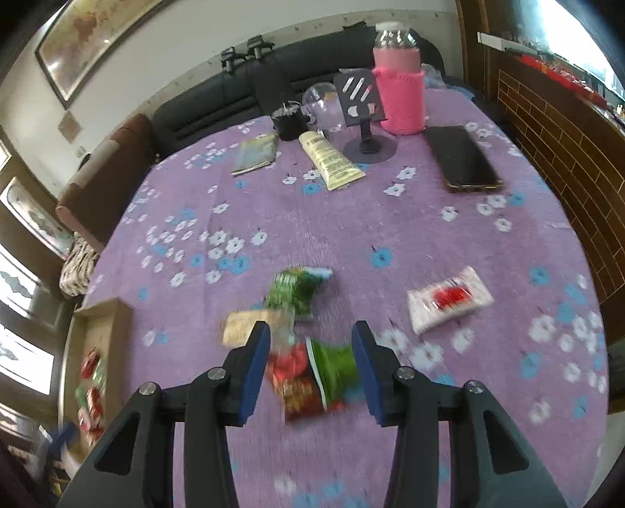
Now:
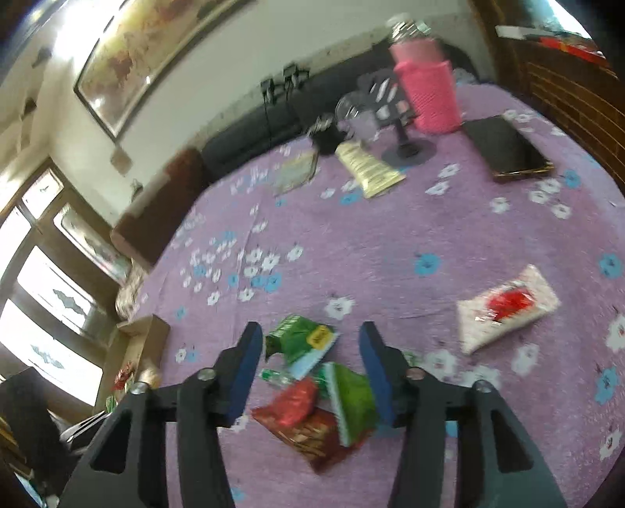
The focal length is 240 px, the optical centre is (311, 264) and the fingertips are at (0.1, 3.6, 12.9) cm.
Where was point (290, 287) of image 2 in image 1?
[257, 270]
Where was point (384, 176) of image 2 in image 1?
[346, 171]
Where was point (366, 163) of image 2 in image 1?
[330, 156]
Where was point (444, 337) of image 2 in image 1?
[397, 319]
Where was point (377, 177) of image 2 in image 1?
[339, 171]
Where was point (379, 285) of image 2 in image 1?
[341, 273]
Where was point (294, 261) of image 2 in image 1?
[259, 245]
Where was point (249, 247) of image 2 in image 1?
[212, 229]
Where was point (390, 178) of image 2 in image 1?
[351, 174]
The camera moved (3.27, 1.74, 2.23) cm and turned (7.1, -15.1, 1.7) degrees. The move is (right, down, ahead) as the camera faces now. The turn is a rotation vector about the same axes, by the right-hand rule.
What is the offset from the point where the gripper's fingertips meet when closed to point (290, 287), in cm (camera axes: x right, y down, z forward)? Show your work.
Same point in image 1: (257, 270)
Lens distortion: small
With the camera's turn undone = (257, 270) rotated by (-7.1, 15.1, -1.7) degrees = (322, 300)
Shift in x = 322 - 290 = 32 px
Pixels from centre = 322 - 311 = 11 px
Depth = (focal length * move right - pixels from centre * move ahead) / shift = (240 * 3.27 - 11 * 2.23) / 32 = (784.8 - 24.53) / 32 = 760.27 / 32 = 23.8 cm
Right of the camera = (x - centre x) * depth / focal length = (290 - 311) * 23.8 / 240 = -2.1 cm
Down from the camera = (y - centre y) * depth / focal length = (287 - 264) * 23.8 / 240 = 2.3 cm
From the fingertips = (right, down, depth) - fingertips = (-2.1, 2.3, 23.8) - (0.1, 3.6, 12.9) = (-2.2, -1.3, 10.9) cm
Between the fingers? no
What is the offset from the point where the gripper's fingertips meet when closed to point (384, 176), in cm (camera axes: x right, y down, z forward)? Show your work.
Same point in image 1: (346, 171)
Lens distortion: too large to triangulate
Depth by eye ≈ 26.3 cm
Right of the camera ≈ 8.7 cm
Down from the camera ≈ -10.5 cm
From the fingertips = (right, down, depth) - fingertips = (8.7, -10.5, 26.3) - (0.1, 3.6, 12.9) = (8.6, -14.1, 13.4) cm
Between the fingers? no
